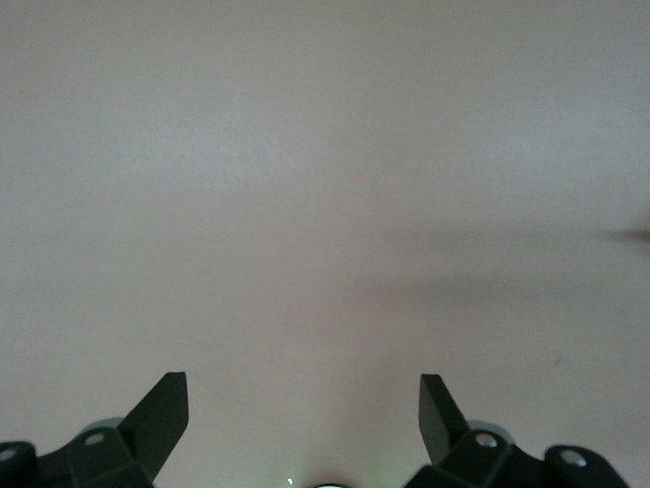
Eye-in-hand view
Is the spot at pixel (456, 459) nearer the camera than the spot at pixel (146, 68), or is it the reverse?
spot at pixel (456, 459)

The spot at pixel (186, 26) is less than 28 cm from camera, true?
no

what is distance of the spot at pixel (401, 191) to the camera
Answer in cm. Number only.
62.5

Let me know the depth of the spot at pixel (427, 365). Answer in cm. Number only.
67.2

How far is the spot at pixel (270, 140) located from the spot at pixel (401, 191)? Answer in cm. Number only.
22.1

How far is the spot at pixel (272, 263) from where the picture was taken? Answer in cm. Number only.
65.0

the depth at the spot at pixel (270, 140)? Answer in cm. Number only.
61.6

